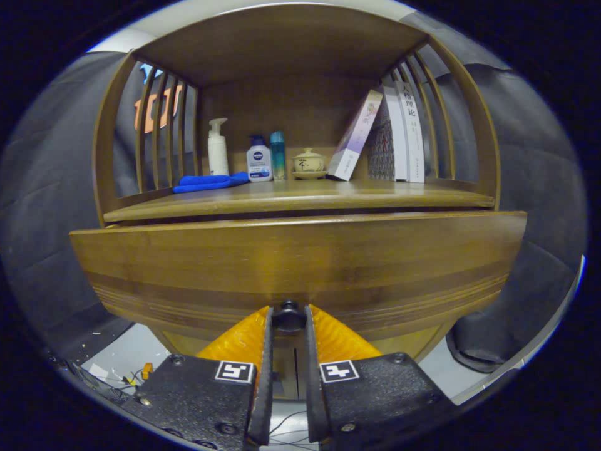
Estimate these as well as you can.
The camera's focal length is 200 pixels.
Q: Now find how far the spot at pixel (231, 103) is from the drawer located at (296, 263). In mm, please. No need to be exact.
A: Close to 545 mm.
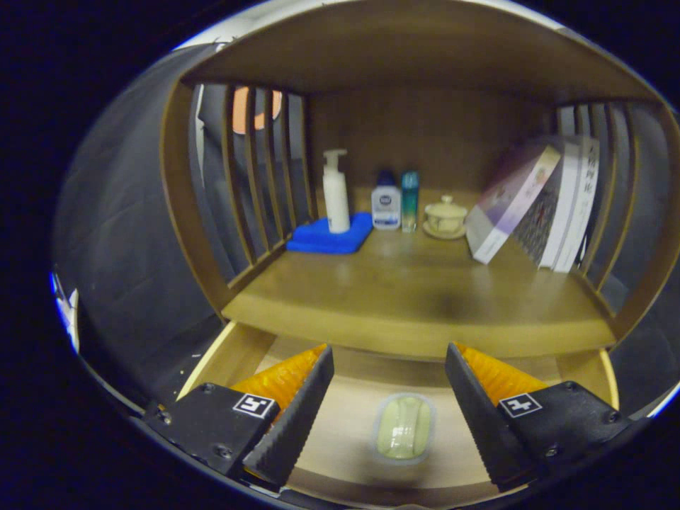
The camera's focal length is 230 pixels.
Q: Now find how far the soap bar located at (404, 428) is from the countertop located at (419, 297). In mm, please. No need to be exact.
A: Close to 194 mm.
